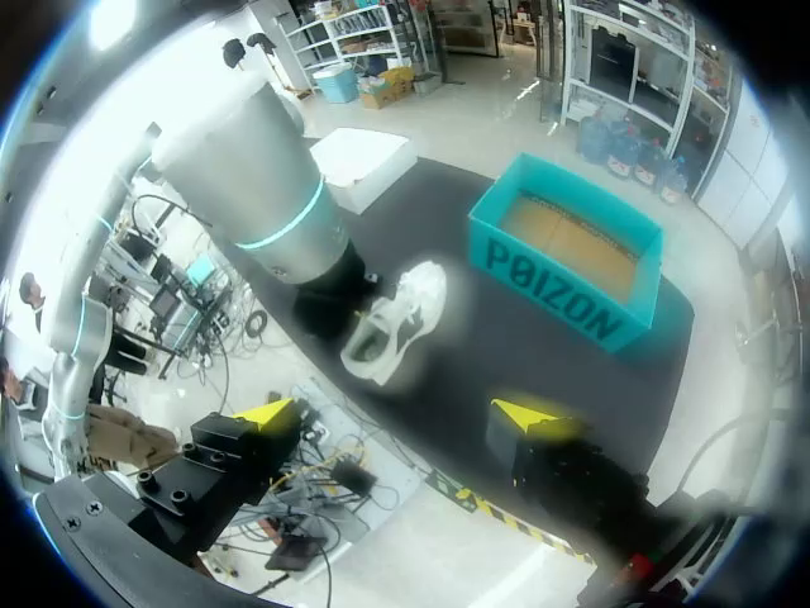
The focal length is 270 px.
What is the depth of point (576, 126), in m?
1.855
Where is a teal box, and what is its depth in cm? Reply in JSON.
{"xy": [570, 297], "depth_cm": 42.2}
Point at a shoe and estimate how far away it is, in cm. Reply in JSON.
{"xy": [398, 322], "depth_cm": 49.4}
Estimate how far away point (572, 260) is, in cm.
53.6
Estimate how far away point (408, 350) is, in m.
0.554
